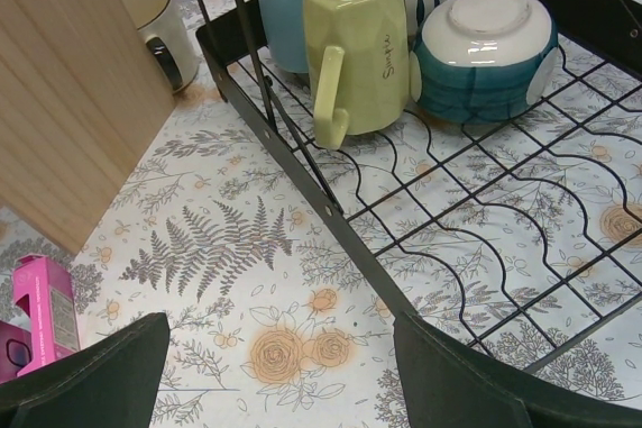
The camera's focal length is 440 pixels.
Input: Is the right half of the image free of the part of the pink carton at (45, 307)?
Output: yes
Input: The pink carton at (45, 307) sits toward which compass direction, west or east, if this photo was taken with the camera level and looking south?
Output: east
